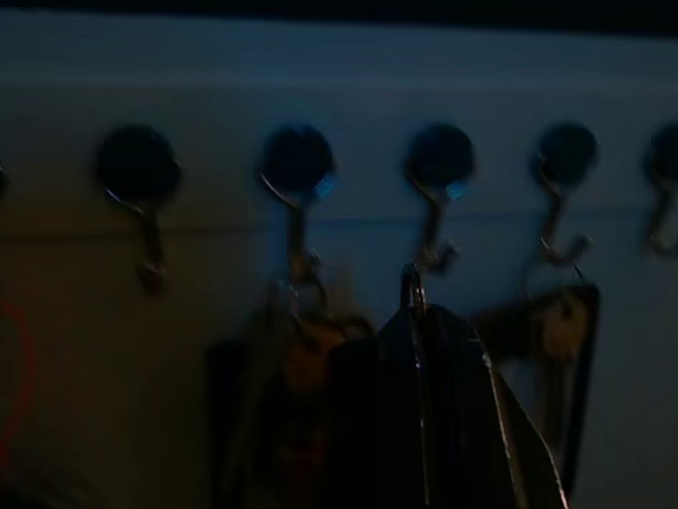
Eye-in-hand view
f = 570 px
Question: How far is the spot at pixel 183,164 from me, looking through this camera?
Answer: Roughly 13.0cm.

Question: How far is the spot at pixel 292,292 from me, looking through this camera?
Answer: Roughly 14.3cm.

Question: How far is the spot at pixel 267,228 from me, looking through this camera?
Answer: Roughly 13.8cm.

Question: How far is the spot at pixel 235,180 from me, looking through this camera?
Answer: Roughly 13.3cm.

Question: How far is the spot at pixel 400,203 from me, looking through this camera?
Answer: Roughly 14.4cm.

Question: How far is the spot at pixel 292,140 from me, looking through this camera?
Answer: Roughly 13.4cm.

